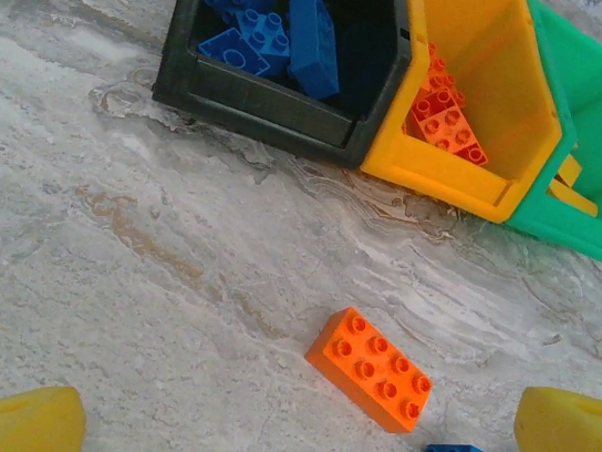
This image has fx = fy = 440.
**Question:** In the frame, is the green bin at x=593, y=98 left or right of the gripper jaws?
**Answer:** right

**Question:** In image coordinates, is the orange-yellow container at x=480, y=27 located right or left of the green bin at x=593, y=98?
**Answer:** left

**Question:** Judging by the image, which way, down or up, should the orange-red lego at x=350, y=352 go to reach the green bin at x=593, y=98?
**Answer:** up

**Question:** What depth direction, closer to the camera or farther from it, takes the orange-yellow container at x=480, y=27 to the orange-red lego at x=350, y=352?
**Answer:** closer

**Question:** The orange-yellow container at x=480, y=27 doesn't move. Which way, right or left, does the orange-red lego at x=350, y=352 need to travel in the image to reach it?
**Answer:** right

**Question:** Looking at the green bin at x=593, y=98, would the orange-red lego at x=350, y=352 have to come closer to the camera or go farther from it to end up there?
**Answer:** farther

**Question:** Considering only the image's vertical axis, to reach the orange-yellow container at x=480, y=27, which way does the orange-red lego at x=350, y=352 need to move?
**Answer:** up

